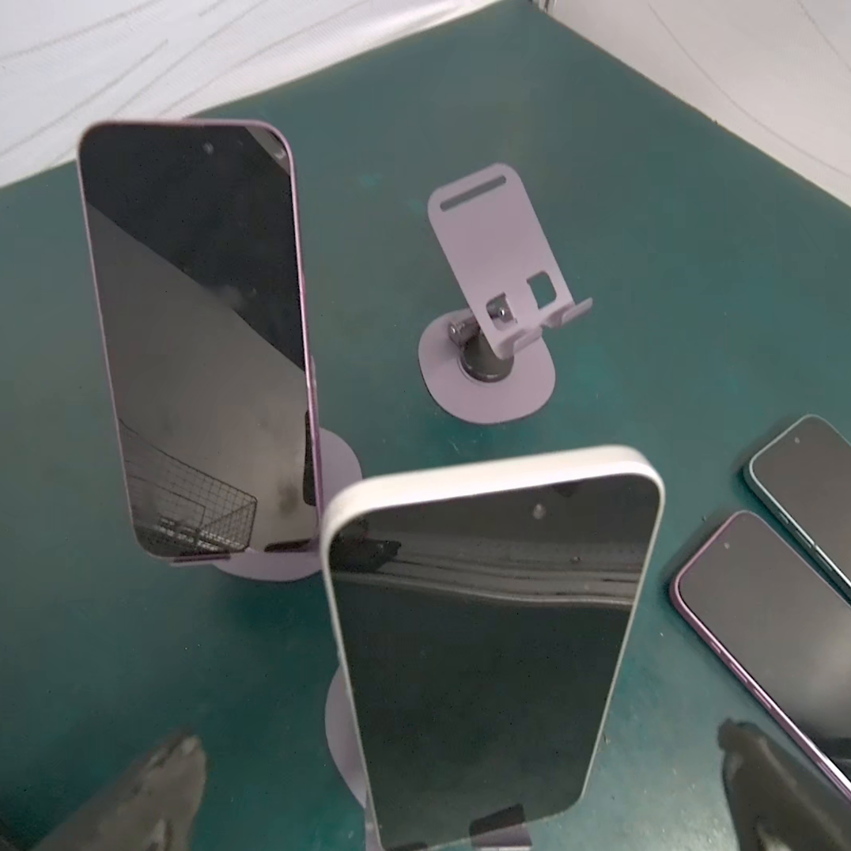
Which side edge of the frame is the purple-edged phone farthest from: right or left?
Right
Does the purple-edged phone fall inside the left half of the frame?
Yes
